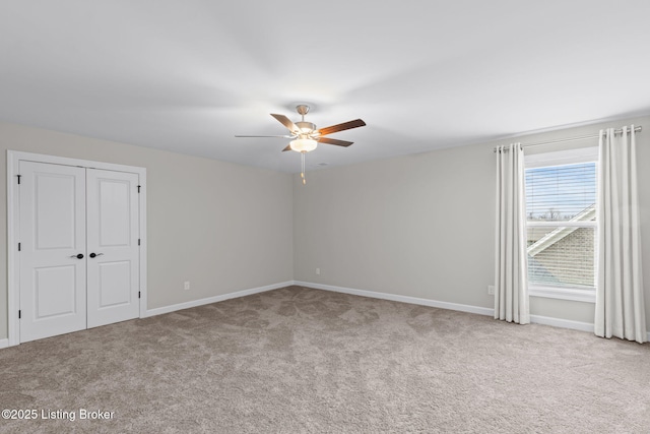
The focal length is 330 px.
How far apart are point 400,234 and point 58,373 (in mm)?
4651

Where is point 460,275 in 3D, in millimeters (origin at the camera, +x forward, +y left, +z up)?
(5000, -2024, -879)

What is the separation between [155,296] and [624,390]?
5.40 metres

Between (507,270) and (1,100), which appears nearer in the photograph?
(1,100)

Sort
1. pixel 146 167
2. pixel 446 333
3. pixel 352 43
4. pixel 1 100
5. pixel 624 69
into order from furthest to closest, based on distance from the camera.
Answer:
1. pixel 146 167
2. pixel 446 333
3. pixel 1 100
4. pixel 624 69
5. pixel 352 43

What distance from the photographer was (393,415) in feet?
7.50

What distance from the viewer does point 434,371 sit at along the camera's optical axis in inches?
117

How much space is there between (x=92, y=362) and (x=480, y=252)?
4.83 meters

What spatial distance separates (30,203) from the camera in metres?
3.87

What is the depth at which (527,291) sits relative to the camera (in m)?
4.35

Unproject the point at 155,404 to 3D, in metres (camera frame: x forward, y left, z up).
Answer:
(2.46, 1.24, -1.37)

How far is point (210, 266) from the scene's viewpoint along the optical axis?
570 centimetres

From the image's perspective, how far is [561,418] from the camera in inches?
88.6

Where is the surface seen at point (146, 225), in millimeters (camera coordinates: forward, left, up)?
(4898, 2607, -119)

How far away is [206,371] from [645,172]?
4.99 m

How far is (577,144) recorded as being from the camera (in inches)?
162

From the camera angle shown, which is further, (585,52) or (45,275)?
(45,275)

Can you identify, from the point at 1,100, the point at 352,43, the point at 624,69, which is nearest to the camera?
the point at 352,43

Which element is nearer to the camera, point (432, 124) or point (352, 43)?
point (352, 43)

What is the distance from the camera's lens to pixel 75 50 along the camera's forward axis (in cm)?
221

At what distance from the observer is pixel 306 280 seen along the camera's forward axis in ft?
22.9

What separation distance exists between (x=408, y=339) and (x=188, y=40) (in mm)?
3508

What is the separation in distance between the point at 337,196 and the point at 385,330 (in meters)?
3.00
